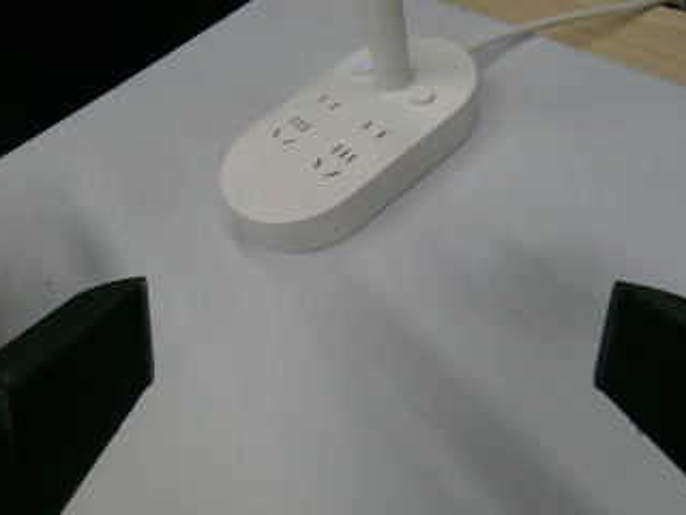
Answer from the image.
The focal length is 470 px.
viewer distance to the spot at pixel [234, 151] (centimetres)	29.4
estimated depth of the spot at pixel [526, 26] (centimetres)	33.4
the spot at pixel [234, 151] distance from the spot at pixel [269, 207] (centimetres)	5.9
camera-to-spot at pixel [597, 80] distance (centimetres)	29.7
camera range to the spot at pixel [594, 168] (centimetres)	25.9
depth reading for the spot at pixel [176, 305] (centimetres)	27.4
distance from camera to the spot at pixel [269, 207] (centimetres)	26.0
the spot at pixel [196, 267] distance from viewpoint (centimetres)	28.8
